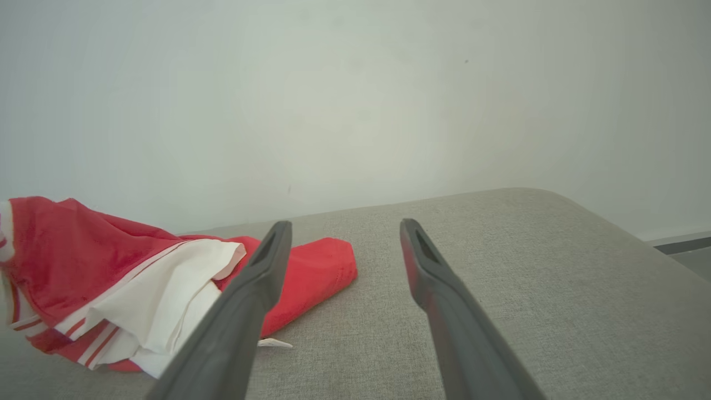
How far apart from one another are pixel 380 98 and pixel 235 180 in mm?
348

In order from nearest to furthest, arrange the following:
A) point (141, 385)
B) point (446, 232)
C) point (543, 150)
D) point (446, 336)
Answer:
point (446, 336) → point (141, 385) → point (446, 232) → point (543, 150)

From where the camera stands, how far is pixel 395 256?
0.310 m

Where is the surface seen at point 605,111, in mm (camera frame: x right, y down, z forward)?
(503, -221, 531)

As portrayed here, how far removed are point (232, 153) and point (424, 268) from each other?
57.2 cm

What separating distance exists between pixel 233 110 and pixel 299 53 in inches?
6.55

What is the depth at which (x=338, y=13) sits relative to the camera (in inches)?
18.26

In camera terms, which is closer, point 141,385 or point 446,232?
point 141,385

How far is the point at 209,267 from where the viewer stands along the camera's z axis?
26.8 centimetres

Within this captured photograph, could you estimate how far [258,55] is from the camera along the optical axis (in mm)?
489

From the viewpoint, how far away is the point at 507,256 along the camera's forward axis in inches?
11.44

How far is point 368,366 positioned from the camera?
20.3 centimetres

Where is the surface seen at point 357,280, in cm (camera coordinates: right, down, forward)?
(0.1, 6.2, 28.3)

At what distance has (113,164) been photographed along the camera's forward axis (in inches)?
22.22

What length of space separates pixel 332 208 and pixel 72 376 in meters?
0.470

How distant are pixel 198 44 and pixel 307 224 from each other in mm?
392

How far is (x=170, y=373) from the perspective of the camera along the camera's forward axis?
5.7 cm

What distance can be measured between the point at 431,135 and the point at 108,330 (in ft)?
1.841

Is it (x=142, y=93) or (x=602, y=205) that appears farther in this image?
(x=602, y=205)

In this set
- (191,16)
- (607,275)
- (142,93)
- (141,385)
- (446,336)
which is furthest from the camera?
(142,93)

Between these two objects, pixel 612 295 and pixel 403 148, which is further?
pixel 403 148

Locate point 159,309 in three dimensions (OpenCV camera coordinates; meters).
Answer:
(-0.174, 0.078, 0.233)

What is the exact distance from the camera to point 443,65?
49.9 cm
